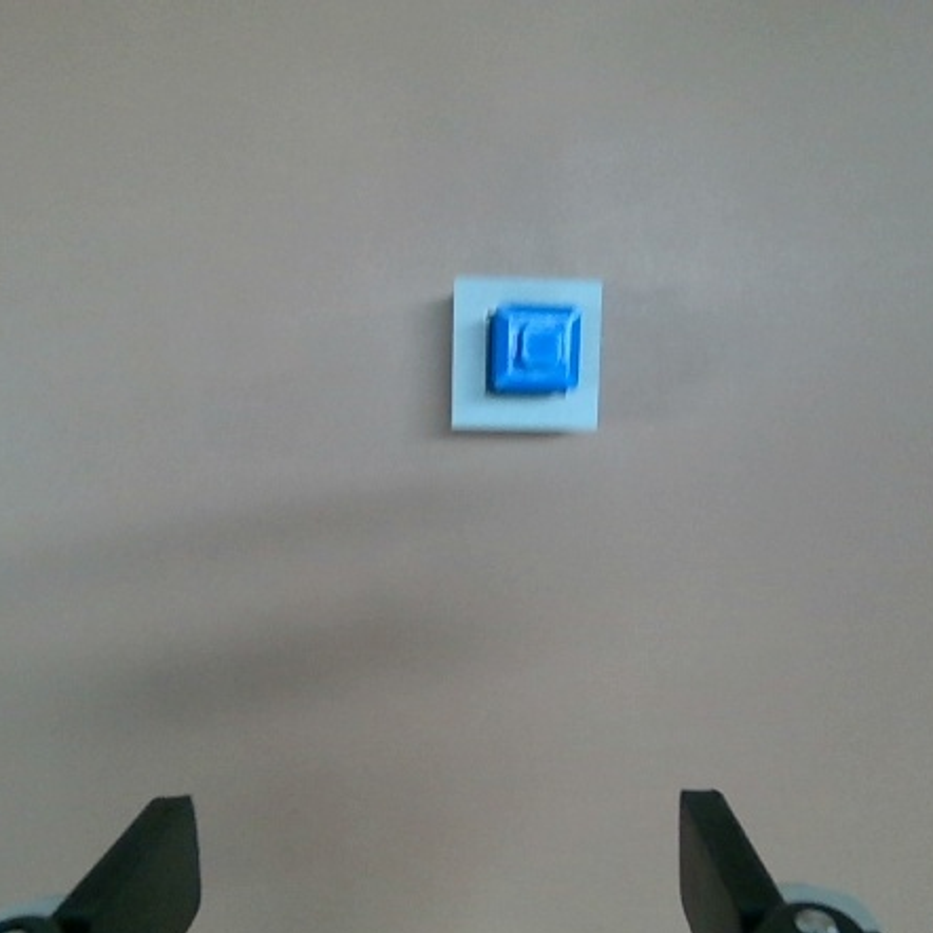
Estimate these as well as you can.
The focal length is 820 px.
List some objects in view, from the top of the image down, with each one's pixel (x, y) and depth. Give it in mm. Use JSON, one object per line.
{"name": "blue plastic cube", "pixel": [532, 351], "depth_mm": 461}
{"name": "light blue square block", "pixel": [473, 406], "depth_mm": 497}

